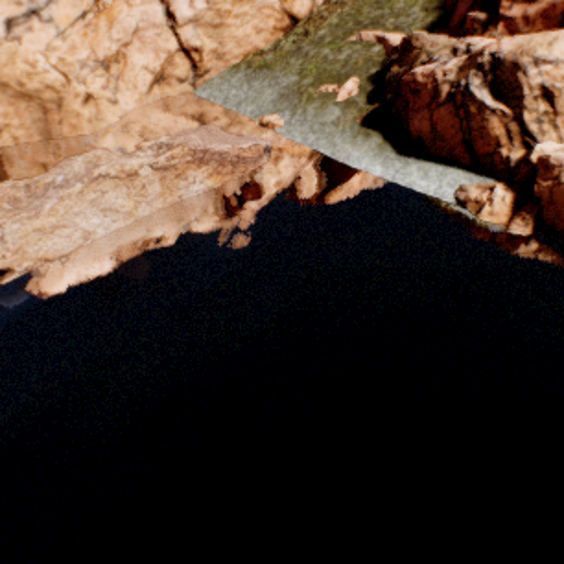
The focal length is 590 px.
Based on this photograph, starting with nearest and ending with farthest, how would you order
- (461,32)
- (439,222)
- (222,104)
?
(439,222)
(461,32)
(222,104)

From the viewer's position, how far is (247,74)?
1298 inches

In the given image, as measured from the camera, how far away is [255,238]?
21122 millimetres

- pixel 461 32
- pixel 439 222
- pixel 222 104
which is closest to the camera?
pixel 439 222

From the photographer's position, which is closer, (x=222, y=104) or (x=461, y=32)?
(x=461, y=32)

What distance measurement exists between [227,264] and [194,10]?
21.3 meters

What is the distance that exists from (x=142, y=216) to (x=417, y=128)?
38.0 ft

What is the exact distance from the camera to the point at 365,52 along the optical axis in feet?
95.5

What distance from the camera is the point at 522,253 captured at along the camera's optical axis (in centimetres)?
1807

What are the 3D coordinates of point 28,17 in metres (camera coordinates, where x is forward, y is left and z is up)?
(35.85, 16.27, 17.12)

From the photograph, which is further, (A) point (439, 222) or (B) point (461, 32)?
(B) point (461, 32)

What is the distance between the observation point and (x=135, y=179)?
23602mm

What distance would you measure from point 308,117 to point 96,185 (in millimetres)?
10606

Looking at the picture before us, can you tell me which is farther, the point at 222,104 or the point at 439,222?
the point at 222,104

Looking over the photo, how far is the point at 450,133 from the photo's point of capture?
2162 centimetres

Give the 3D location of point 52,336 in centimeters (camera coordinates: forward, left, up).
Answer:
(1881, 708, -150)

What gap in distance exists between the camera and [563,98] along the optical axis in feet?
62.3

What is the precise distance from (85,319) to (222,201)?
7341 millimetres

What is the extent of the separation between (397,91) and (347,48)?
279 inches

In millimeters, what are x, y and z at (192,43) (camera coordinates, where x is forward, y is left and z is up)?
(34346, 5470, 14768)

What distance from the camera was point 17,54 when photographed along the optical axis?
31519mm

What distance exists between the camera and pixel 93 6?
37.6m

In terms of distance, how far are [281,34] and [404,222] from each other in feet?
64.7
